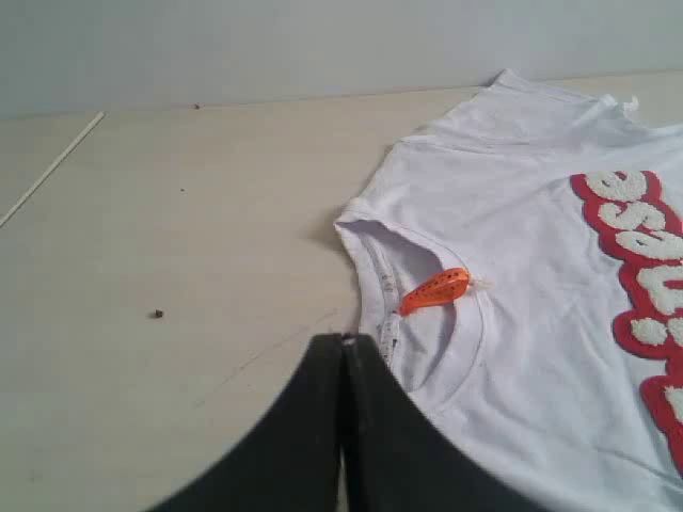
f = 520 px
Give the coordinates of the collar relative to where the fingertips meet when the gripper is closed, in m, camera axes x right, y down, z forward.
[0.028, 0.001, 0.265]

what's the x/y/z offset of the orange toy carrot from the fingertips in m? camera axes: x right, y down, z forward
[0.061, 0.006, 0.224]

